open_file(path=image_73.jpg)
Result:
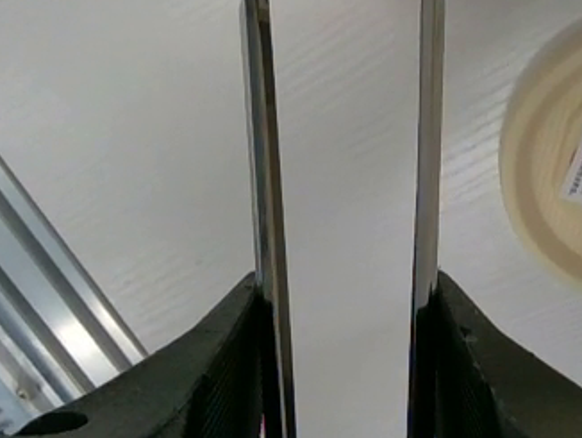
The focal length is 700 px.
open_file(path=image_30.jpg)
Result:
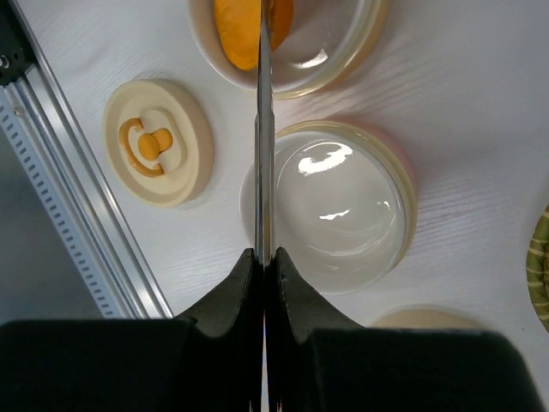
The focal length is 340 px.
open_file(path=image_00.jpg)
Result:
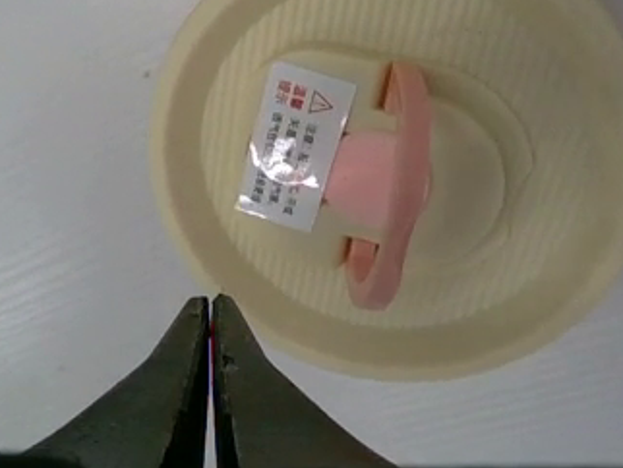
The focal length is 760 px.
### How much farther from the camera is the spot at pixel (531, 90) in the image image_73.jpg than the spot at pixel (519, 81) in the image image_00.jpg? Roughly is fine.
85 mm

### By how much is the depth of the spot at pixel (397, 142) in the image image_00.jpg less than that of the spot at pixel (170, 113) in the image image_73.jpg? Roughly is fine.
145 mm

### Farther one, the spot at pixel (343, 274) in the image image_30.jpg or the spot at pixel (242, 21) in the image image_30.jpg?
the spot at pixel (343, 274) in the image image_30.jpg

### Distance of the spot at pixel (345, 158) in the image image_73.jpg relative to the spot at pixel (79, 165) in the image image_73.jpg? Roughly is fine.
129 mm

